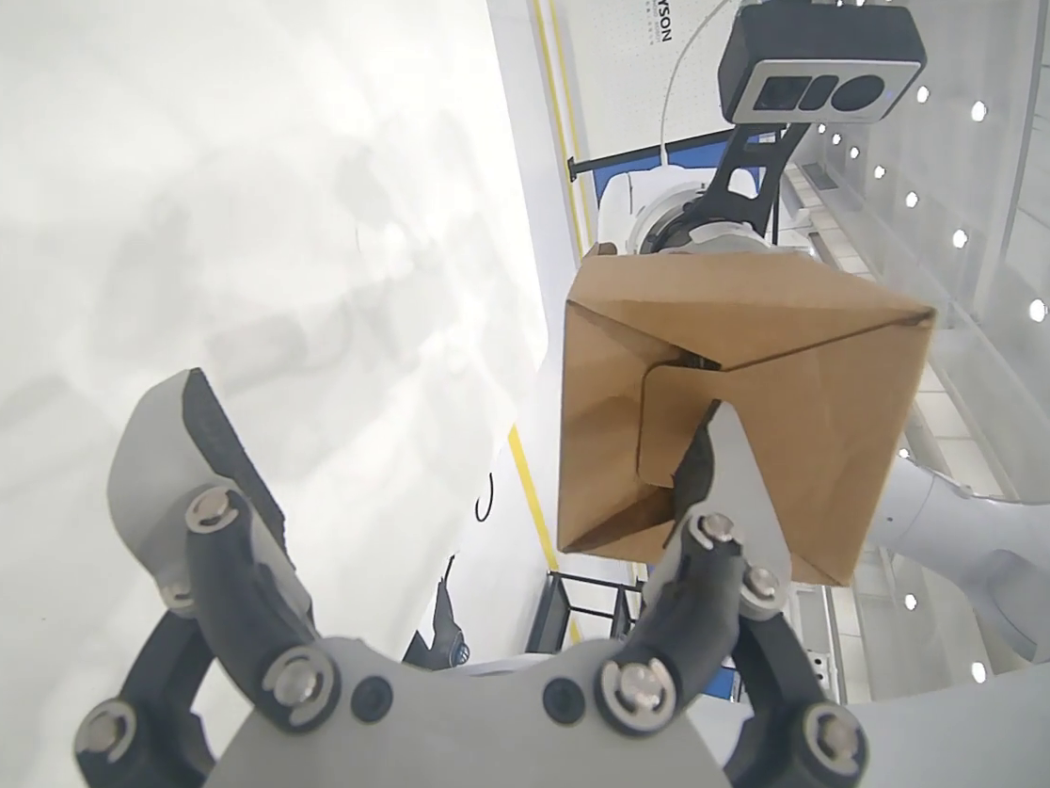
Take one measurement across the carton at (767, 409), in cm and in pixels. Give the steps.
Actual span ~ 8.7 cm
Edge pixels: (563, 383), (904, 427)
Span in pixels = sqrt((904 - 563)**2 + (427 - 383)**2) = 344 px
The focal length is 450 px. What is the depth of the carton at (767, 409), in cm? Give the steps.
Depth = focal length * actual span / span in pixels = 450 * 8.7 / 344 = 11.4 cm
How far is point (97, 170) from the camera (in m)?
0.168
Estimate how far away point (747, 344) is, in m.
0.112
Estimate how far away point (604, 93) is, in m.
2.534
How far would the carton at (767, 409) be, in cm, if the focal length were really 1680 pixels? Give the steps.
Depth = focal length * actual span / span in pixels = 1680 * 8.7 / 344 = 42.5 cm
